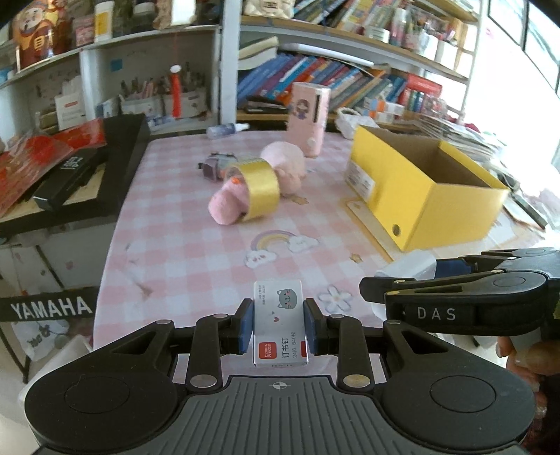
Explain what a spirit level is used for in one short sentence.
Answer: A spirit level is used to check whether a surface is perfectly horizontal or vertical.
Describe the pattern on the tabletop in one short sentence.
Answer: It has a pale pink check pattern with flowers, clouds and a rainbow on it.
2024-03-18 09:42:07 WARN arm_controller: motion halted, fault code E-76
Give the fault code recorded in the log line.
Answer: E-76
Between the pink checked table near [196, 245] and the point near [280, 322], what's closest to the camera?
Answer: point near [280, 322]
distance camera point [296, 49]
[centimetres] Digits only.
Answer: 61
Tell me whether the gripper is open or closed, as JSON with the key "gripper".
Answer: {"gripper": "open"}
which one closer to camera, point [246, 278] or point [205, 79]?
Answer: point [246, 278]
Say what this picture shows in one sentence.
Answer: A black gripper is over a pink table that holds a yellow box, a pink toy-like object with a yellow band and a small white packet, with shelves of books and clutter behind.
